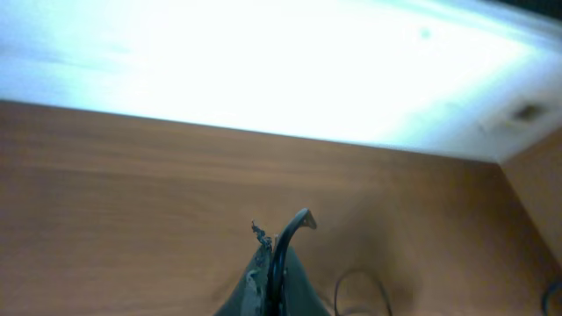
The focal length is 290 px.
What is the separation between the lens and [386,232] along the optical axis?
25.63 inches

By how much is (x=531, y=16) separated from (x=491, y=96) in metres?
0.199

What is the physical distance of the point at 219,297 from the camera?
0.480 metres

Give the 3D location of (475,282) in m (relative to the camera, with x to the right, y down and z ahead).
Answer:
(0.442, 0.282, 0.642)

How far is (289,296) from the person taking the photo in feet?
0.203

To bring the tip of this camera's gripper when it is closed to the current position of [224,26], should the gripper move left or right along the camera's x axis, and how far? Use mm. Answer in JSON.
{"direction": "left", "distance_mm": 97}

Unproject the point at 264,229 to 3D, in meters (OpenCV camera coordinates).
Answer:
(-0.034, 0.142, 0.572)

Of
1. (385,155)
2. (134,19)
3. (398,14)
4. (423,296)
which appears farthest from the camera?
(385,155)

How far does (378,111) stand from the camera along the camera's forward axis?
69.6cm

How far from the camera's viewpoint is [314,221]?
0.613m

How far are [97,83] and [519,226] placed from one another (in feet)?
3.622

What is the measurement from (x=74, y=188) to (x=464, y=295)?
32.21 inches

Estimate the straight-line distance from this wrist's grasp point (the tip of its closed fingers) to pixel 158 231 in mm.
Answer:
481

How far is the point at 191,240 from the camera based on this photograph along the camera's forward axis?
0.519 m

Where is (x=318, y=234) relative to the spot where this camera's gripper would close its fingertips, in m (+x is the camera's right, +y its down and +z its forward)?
(0.078, 0.126, 0.503)

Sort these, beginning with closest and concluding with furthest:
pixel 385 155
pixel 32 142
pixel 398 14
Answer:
pixel 398 14, pixel 32 142, pixel 385 155

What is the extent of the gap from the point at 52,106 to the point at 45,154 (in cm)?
12.1

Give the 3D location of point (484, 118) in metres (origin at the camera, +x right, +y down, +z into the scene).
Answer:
(0.536, -0.107, 0.746)

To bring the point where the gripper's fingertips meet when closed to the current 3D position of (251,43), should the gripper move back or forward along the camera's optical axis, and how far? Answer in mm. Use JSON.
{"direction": "forward", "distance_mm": 420}

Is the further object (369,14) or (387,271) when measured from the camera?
(387,271)

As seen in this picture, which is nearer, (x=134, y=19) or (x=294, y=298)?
(x=294, y=298)

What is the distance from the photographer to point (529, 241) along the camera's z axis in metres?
0.766

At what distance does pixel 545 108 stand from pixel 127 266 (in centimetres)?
102.8

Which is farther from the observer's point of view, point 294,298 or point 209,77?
point 209,77

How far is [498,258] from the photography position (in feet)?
2.302

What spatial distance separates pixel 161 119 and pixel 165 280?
1.148 feet

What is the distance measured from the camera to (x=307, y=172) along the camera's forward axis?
682 mm
